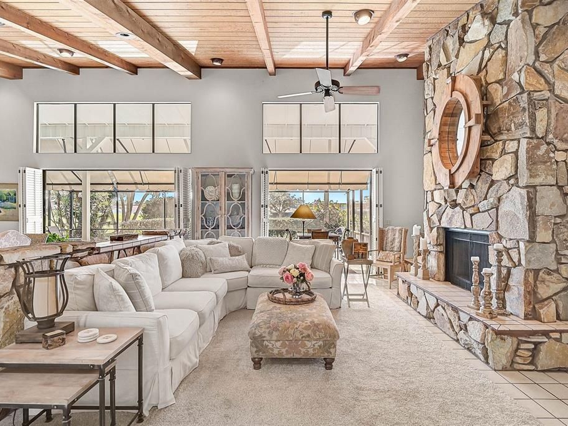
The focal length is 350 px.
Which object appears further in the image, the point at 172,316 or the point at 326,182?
the point at 326,182

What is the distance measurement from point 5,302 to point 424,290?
4.16 meters

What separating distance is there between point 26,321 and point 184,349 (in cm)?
110

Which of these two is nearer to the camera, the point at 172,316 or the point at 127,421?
the point at 127,421

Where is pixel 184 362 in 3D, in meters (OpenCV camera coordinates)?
(-0.78, 1.18, 2.80)

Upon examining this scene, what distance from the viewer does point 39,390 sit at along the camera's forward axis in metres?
1.78

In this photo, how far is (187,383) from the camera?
2745mm

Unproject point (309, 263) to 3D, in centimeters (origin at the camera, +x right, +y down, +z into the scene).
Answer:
(37, 72, 507)

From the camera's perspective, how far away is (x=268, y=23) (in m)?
4.88

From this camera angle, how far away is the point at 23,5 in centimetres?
442

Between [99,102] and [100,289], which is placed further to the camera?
[99,102]

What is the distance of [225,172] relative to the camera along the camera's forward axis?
6.75 metres

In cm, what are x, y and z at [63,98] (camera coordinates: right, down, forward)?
(-432, -225, 700)

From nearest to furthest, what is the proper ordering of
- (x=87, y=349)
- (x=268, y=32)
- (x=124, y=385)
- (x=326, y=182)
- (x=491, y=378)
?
1. (x=87, y=349)
2. (x=124, y=385)
3. (x=491, y=378)
4. (x=268, y=32)
5. (x=326, y=182)

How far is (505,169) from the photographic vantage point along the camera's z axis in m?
3.44

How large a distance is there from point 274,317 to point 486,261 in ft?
8.46

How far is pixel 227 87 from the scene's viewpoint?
22.9ft

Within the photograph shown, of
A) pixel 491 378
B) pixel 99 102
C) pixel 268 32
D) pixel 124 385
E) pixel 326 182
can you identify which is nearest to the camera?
pixel 124 385

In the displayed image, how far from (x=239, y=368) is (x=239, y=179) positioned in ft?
14.1

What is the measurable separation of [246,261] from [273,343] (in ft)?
7.55

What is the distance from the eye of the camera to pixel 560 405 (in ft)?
8.03

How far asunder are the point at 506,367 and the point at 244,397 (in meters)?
2.22

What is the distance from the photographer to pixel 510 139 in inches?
134
